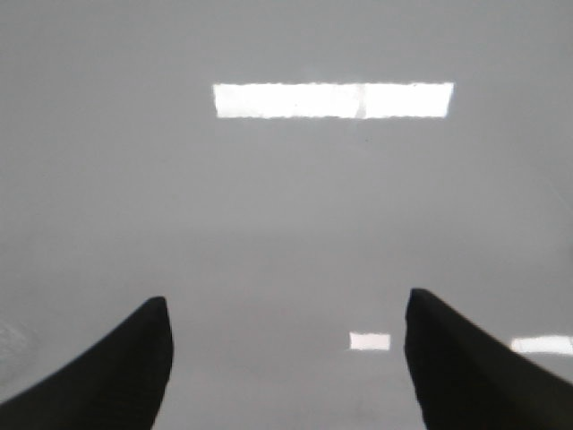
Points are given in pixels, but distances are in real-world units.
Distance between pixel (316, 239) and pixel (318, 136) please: Approx. 8 cm
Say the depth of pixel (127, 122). Approx. 34 cm
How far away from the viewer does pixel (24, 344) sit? Approx. 31 cm
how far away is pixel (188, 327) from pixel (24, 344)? Approx. 11 cm
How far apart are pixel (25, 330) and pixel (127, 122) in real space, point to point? Approx. 17 cm
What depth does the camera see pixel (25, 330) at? Approx. 31 cm
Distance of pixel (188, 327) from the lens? Approx. 31 cm
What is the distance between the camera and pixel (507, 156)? Approx. 33 cm
